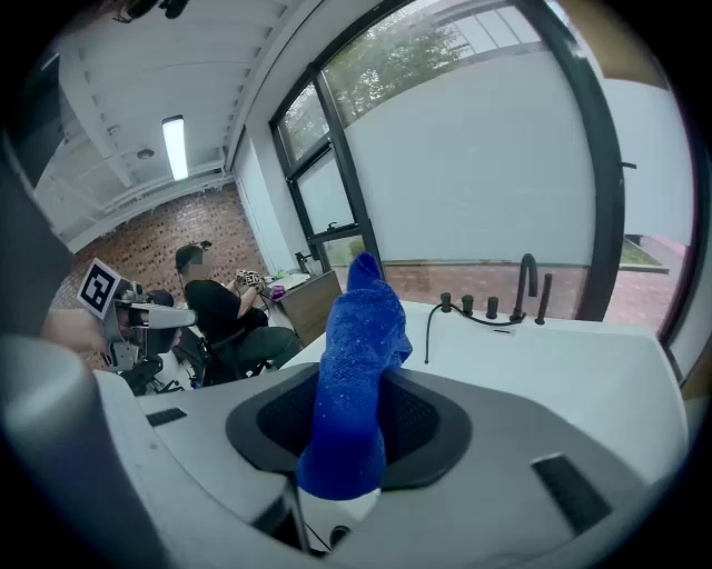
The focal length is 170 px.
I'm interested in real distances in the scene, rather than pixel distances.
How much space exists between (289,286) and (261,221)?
1566mm

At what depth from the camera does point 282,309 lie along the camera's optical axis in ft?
3.459

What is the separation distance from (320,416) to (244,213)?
3.365m

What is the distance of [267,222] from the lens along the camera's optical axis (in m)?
1.979

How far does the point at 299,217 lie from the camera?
6.271ft

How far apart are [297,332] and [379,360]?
43.88 inches

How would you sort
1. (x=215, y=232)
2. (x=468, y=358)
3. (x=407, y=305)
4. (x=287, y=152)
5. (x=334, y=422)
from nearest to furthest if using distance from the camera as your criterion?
(x=334, y=422) → (x=468, y=358) → (x=407, y=305) → (x=287, y=152) → (x=215, y=232)

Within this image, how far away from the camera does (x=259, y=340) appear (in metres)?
0.990

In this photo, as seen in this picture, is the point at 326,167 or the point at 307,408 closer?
the point at 307,408

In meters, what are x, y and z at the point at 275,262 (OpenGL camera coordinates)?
(-1.181, 0.316, -2.394)

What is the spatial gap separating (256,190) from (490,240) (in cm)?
248.6

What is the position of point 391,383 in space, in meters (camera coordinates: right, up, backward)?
(0.020, -0.054, -0.082)

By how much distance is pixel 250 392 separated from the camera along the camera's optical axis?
2.39 inches

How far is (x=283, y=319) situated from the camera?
3.801 ft

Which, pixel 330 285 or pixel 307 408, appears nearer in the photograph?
pixel 307 408

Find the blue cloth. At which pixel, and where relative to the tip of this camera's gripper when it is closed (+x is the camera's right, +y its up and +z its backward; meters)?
(354, 378), offset (0.007, 0.002, 0.024)

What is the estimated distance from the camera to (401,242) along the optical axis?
1.289 meters

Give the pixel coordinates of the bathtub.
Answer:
(580, 378)

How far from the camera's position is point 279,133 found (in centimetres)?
151.6
